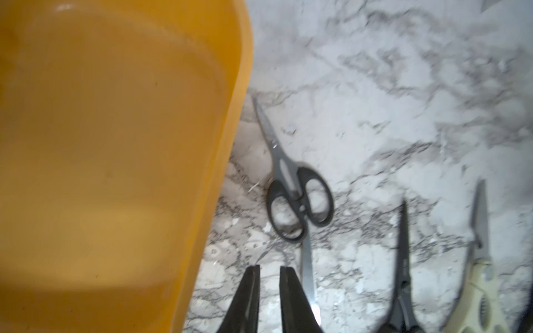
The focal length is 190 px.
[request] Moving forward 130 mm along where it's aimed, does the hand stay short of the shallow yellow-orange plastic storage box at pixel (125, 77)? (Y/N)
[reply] N
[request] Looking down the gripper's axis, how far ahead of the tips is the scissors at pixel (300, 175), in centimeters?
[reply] 8.0
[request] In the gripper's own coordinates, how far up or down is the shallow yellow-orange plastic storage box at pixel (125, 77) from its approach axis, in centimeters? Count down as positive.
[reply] -8.3
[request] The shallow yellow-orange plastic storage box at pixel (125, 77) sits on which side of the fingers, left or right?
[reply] left
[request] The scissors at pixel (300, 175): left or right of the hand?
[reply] right
